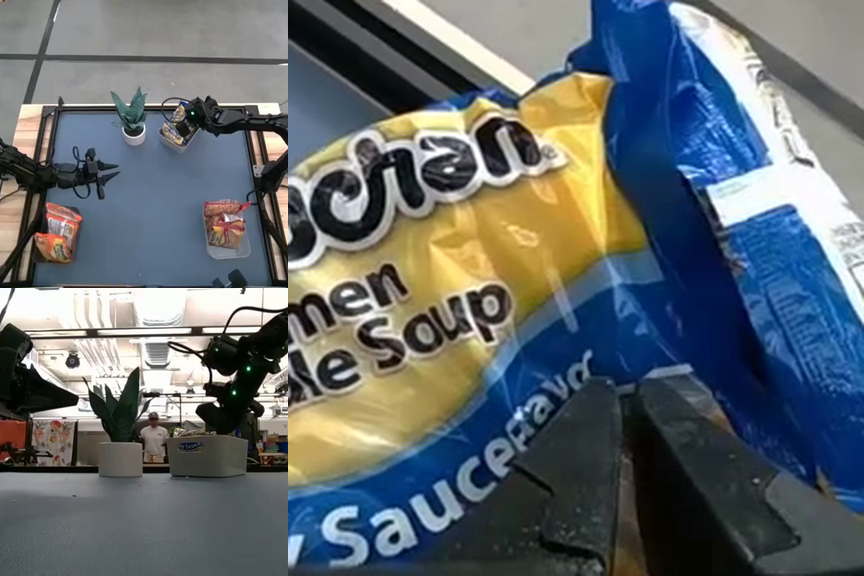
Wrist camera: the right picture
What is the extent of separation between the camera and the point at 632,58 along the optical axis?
121 millimetres

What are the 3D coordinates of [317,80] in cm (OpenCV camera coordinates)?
(-7.9, -6.3, 21.8)

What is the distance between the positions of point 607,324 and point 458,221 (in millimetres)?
29

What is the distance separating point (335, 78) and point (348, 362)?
13.9 cm

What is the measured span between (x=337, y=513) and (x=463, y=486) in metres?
0.019

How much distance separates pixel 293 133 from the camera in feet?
0.684

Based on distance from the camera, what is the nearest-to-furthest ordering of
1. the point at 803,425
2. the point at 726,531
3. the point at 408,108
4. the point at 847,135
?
1. the point at 726,531
2. the point at 803,425
3. the point at 408,108
4. the point at 847,135

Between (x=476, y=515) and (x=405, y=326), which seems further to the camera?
(x=405, y=326)

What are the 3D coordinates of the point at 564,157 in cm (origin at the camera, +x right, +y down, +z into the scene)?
(-0.2, -2.1, 11.8)

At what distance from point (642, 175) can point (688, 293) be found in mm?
20

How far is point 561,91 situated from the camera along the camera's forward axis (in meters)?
0.124

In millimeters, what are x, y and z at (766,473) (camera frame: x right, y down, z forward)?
(20, 19, 74)

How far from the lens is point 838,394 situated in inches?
4.07

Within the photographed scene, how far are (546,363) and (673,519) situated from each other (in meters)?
0.040

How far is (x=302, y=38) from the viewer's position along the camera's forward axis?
22.2cm

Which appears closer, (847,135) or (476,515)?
(476,515)

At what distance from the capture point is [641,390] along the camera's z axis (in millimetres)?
100

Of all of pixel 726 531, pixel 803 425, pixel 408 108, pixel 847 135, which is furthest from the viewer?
pixel 847 135

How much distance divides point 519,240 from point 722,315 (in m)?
0.034

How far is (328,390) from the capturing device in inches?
4.31

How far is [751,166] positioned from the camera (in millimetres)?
112

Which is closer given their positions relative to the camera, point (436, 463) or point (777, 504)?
point (777, 504)

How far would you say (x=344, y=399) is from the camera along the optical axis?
0.110 meters
